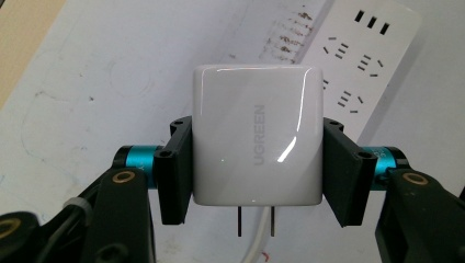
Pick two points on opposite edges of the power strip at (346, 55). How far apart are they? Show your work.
Actual size ≈ 8.5 cm
Endpoints: (315, 38), (390, 79)
Apparent size = √((390 - 315)² + (79 - 38)²) = 85 px
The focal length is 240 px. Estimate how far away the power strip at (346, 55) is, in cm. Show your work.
Distance from the camera = focal length × actual size / apparent size = 240 × 8.5 / 85 = 24.0 cm
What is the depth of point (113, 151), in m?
0.275
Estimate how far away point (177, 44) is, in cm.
27.8
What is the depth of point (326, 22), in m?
0.243
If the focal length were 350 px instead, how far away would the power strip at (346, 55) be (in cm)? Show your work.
Distance from the camera = focal length × actual size / apparent size = 350 × 8.5 / 85 = 35.0 cm
